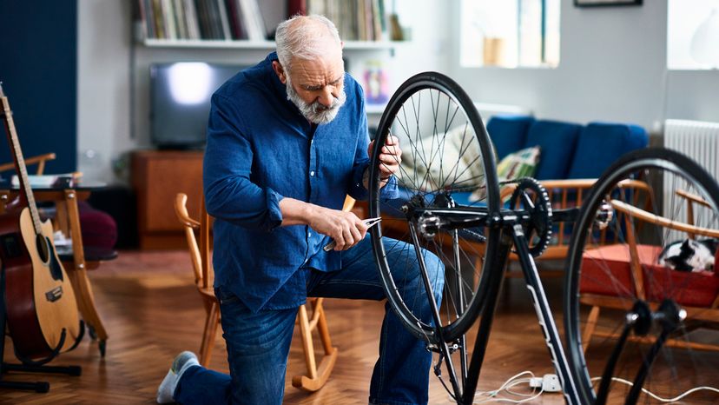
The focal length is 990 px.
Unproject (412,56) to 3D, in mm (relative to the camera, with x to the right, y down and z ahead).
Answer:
(394, -1074, 7316)

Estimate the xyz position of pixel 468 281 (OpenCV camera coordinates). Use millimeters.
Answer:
(576, 416, 5242)

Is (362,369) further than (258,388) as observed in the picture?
Yes

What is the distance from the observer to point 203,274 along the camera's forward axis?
3363mm

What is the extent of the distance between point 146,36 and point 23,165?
317 centimetres

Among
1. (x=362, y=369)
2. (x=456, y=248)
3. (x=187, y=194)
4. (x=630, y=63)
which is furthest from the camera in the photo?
(x=187, y=194)

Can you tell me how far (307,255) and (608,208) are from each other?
0.97m

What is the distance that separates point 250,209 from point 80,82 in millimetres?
4730

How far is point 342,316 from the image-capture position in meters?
4.50

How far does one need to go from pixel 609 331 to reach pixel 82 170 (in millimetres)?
3967

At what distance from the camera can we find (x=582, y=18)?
5582mm

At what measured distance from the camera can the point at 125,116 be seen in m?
6.78

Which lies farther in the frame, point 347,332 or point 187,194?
point 187,194

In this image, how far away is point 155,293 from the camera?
505cm

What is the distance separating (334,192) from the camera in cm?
261

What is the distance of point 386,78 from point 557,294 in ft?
9.14

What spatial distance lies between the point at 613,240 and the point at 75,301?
246 cm

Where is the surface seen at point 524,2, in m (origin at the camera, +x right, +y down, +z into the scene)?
(1.07, -1.31, 6.47)

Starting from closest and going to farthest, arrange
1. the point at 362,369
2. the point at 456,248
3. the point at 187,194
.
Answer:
1. the point at 456,248
2. the point at 362,369
3. the point at 187,194

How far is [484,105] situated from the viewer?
21.6 feet

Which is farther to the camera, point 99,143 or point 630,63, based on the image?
point 99,143

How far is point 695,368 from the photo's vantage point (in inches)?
142

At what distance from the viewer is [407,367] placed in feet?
8.46
